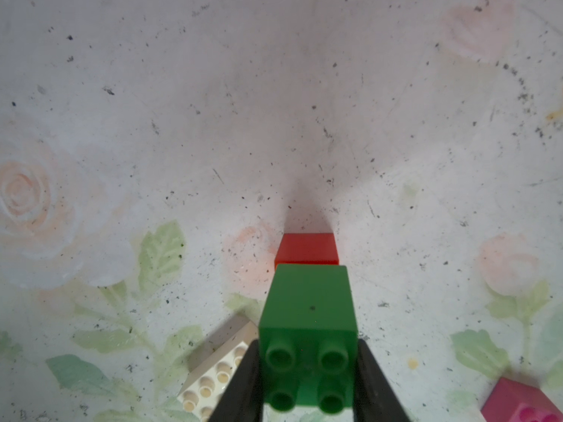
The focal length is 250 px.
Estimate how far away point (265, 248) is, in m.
0.16
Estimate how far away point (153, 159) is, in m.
0.15
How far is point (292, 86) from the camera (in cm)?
14.1
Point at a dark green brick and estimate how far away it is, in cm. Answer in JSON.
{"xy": [309, 330], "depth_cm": 7.9}
